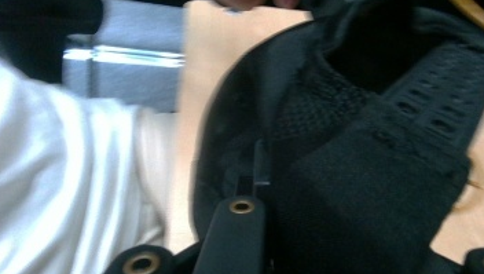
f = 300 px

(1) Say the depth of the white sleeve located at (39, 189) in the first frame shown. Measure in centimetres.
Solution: 24.7 centimetres.
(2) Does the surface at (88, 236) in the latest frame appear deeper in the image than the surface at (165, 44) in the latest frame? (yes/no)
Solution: No.
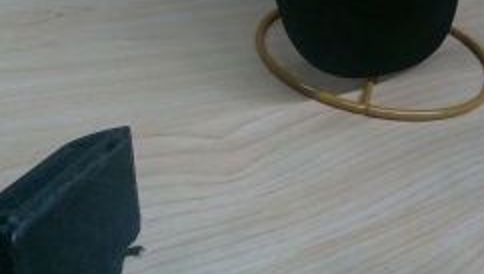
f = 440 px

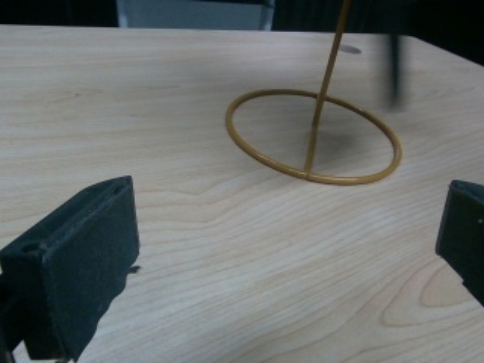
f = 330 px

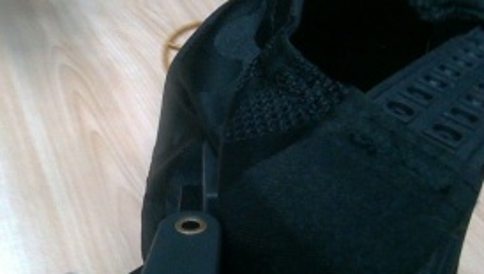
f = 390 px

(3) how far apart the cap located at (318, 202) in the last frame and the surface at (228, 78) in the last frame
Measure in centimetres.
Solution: 4.9 centimetres.
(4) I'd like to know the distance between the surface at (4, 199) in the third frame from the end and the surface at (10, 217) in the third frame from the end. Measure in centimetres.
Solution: 0.6 centimetres.
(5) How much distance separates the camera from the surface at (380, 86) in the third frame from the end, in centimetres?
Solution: 25.1 centimetres.
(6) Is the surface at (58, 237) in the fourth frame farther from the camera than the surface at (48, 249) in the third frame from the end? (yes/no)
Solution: Yes.
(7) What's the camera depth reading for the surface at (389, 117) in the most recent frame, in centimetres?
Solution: 7.6 centimetres.
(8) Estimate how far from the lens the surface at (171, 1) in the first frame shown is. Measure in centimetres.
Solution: 132.8 centimetres.
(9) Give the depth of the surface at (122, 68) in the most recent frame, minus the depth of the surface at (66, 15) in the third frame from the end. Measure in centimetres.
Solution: 5.6 centimetres.
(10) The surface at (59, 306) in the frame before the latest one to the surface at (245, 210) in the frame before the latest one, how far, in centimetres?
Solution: 14.9 centimetres.
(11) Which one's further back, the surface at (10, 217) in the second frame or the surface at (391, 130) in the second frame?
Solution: The surface at (391, 130) in the second frame.
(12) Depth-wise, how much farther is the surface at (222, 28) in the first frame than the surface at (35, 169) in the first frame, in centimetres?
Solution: 23.1 centimetres.
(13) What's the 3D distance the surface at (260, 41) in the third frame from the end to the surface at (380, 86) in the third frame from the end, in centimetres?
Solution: 8.2 centimetres.
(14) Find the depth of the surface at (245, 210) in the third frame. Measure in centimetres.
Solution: 20.8 centimetres.
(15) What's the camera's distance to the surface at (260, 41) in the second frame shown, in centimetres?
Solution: 27.9 centimetres.
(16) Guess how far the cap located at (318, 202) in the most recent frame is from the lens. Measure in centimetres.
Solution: 6.8 centimetres.
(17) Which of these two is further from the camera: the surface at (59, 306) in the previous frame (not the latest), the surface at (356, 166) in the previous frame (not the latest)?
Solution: The surface at (356, 166) in the previous frame (not the latest).
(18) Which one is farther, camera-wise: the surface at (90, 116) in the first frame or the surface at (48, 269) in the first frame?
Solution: The surface at (90, 116) in the first frame.
